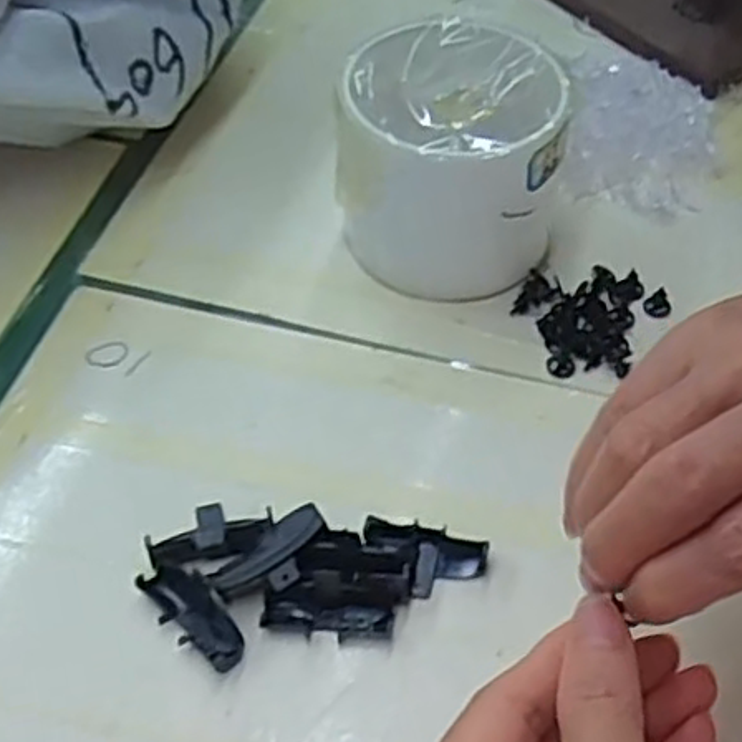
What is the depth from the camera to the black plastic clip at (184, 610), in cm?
31.3
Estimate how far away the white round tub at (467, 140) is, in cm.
39.0
